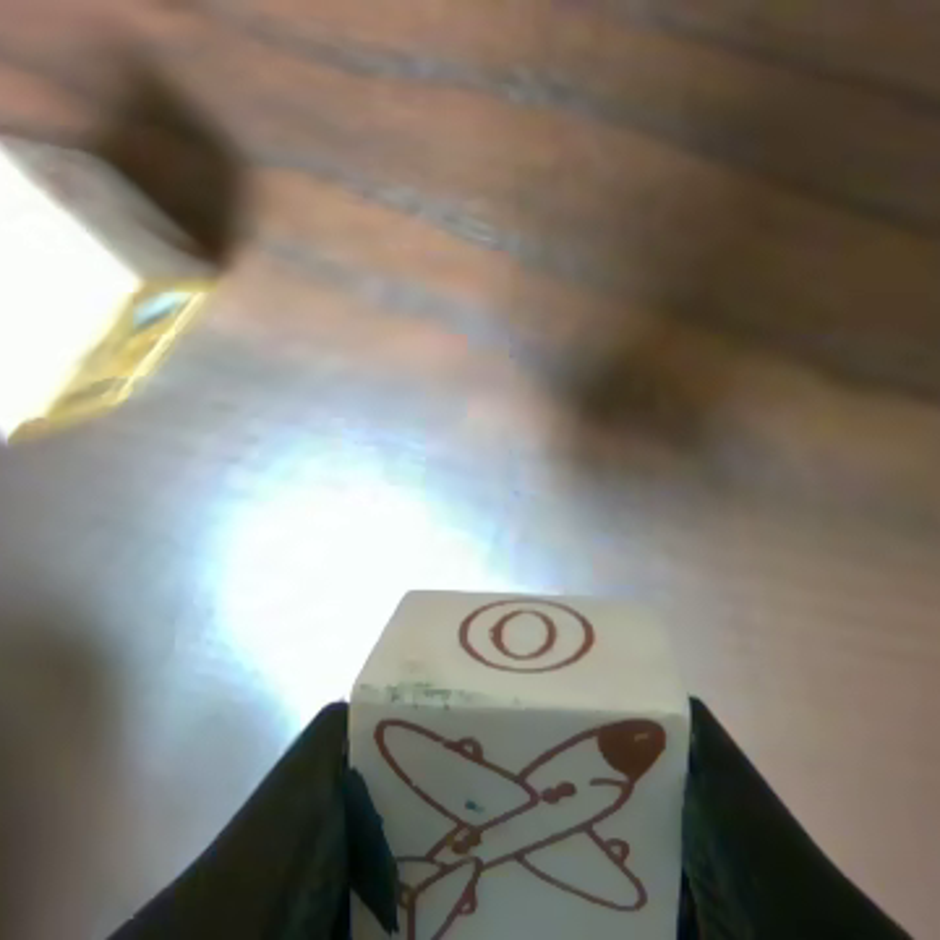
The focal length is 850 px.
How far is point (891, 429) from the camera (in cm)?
13.9
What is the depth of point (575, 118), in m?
0.135
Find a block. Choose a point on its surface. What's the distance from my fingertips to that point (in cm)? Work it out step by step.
Where the fingertips would meet: at (499, 777), depth ≈ 9.5 cm
Block: at (518, 727), depth ≈ 7.9 cm
Ahead = object depth - fingertip depth = 7.9 - 9.5 = -1.6 cm
Right of the fingertips ≈ 0.2 cm
Down from the fingertips ≈ -1.1 cm
Straight-line distance = √(ahead² + right² + down²) = √((-1.6)² + 0.2² + (-1.1)²) = 2.0 cm
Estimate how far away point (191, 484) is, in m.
0.157
